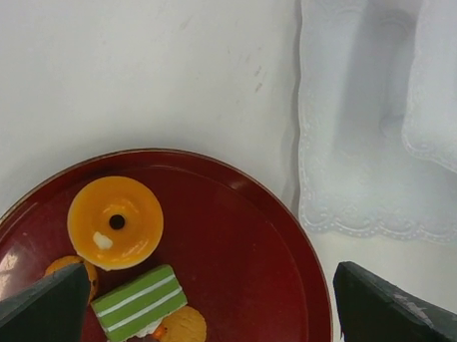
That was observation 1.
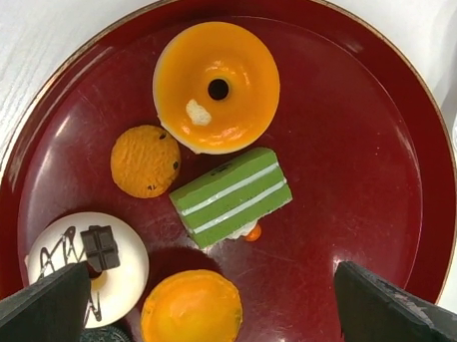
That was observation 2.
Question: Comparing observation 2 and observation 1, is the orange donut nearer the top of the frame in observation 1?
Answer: No

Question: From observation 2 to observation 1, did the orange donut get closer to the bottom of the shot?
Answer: Yes

